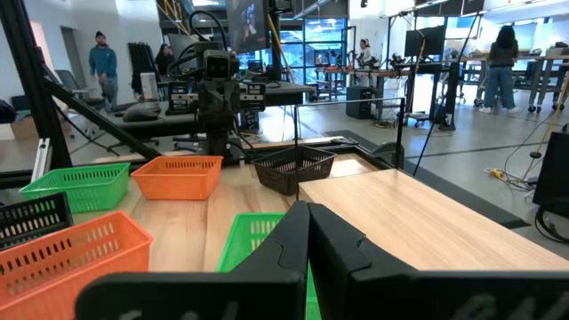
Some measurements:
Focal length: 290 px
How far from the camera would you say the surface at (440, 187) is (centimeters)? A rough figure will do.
Estimated at 237 centimeters.
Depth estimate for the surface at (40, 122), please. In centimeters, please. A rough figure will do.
Estimated at 62 centimeters.
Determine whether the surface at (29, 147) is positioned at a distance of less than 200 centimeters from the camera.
nope
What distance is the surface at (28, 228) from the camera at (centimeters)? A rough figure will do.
It's 45 centimeters away.
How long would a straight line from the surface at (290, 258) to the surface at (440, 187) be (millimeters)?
Looks like 2649 millimeters.
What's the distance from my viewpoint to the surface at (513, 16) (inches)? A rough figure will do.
Roughly 164 inches.
